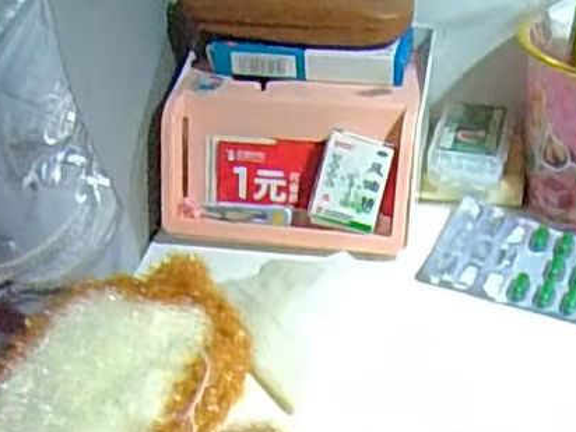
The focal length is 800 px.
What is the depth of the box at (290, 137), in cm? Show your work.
Endpoints: (160, 149), (419, 149)
True span ≈ 17.8 cm
Span in the image = 419 − 160 = 259 px
Depth = focal length × true span ÷ span in the image = 800 × 17.8 ÷ 259 = 55.0 cm
